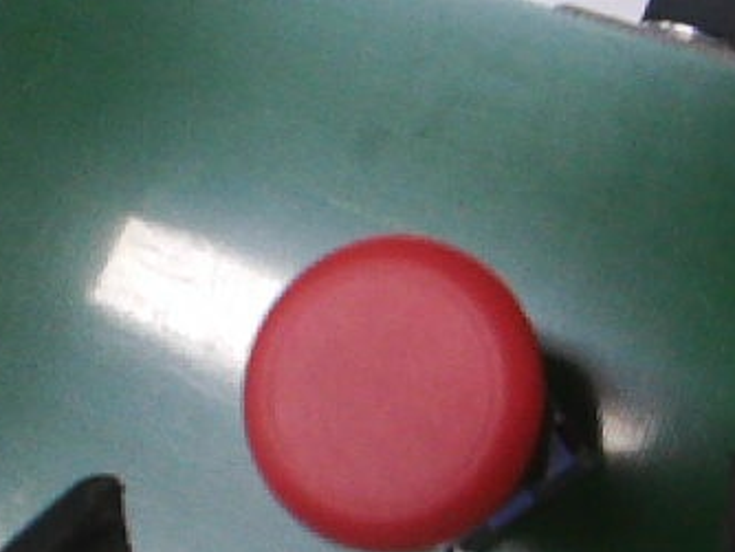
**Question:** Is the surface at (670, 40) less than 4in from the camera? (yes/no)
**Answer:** no

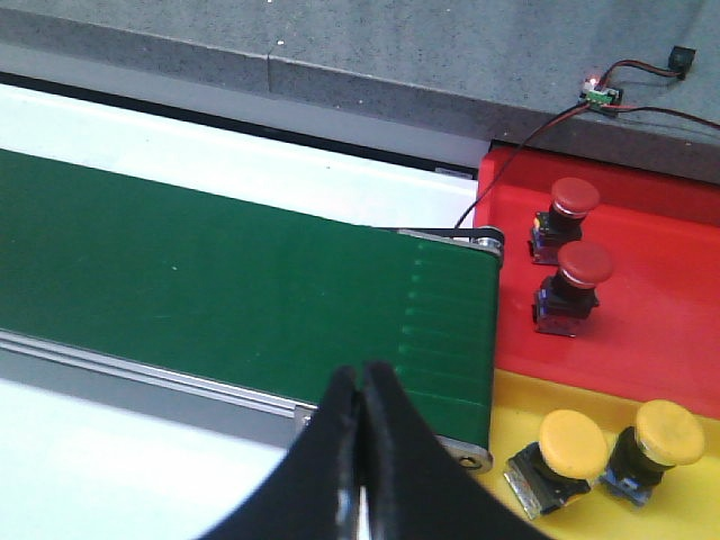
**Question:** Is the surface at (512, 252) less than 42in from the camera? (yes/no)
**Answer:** yes

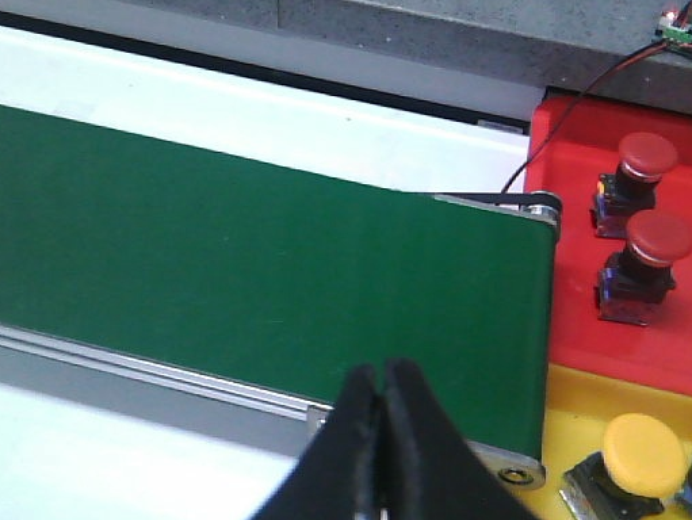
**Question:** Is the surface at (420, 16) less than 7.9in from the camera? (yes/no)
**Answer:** no

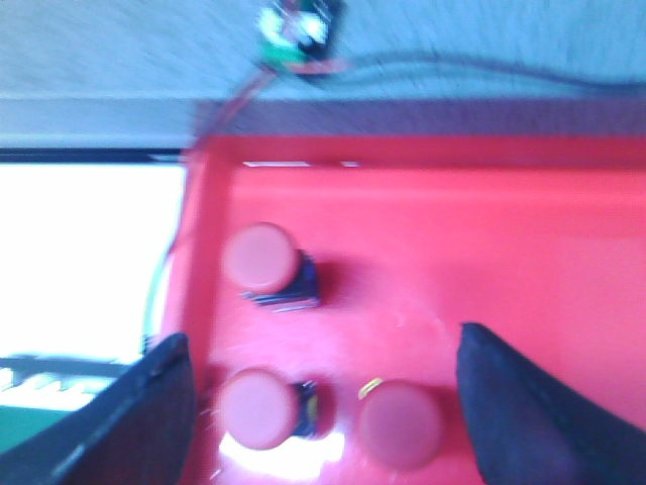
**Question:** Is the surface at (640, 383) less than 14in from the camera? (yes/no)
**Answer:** yes

